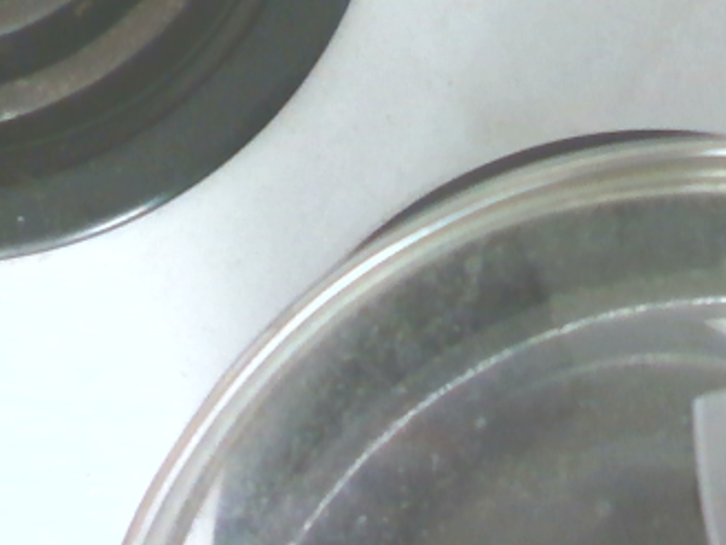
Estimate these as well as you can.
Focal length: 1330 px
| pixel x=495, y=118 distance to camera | 288 millimetres |
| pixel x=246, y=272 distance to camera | 289 millimetres |
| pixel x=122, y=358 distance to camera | 290 millimetres |
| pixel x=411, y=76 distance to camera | 288 millimetres |
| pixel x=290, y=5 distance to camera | 285 millimetres |
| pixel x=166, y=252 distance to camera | 290 millimetres |
